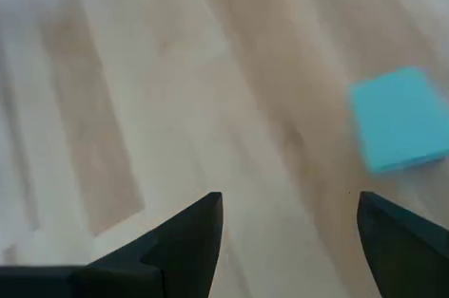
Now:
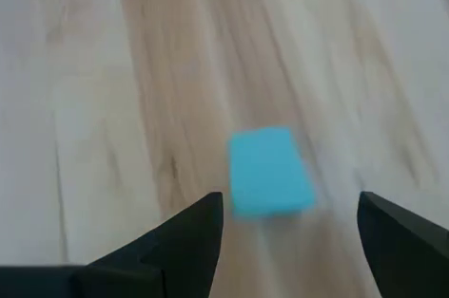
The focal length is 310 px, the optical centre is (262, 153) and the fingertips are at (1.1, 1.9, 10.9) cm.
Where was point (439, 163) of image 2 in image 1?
out of view
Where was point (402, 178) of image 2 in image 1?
out of view
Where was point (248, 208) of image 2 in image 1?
[383, 164]
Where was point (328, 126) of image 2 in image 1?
out of view
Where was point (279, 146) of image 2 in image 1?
[409, 87]
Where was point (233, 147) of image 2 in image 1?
[355, 103]
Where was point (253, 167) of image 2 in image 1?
[384, 115]
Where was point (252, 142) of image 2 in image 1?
[375, 91]
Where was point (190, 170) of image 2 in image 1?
[314, 136]
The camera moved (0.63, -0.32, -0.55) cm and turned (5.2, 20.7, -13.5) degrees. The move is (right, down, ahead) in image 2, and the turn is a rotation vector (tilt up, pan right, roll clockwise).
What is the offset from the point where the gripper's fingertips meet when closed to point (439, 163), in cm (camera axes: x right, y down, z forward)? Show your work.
In image 1: out of view, so can't triangulate
Depth ≈ 15.0 cm
Right of the camera = (x − centre x) × depth ÷ focal length = (439 − 262) × 15.0 ÷ 310 = 8.6 cm
Down from the camera = (y − centre y) × depth ÷ focal length = (163 − 153) × 15.0 ÷ 310 = 0.5 cm
Offset = (right, down, depth) − fingertips = (8.6, 0.5, 15.0) − (1.1, 1.9, 10.9) = (7.5, -1.4, 4.1) cm
Would the fingertips close on that exact spot? no
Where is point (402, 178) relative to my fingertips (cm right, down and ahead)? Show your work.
In image 1: out of view, so can't triangulate
Depth ≈ 14.8 cm
Right of the camera = (x − centre x) × depth ÷ focal length = (402 − 262) × 14.8 ÷ 310 = 6.7 cm
Down from the camera = (y − centre y) × depth ÷ focal length = (178 − 153) × 14.8 ÷ 310 = 1.2 cm
Offset = (right, down, depth) − fingertips = (6.7, 1.2, 14.8) − (1.1, 1.9, 10.9) = (5.6, -0.7, 3.9) cm
Would the fingertips close on that exact spot? no
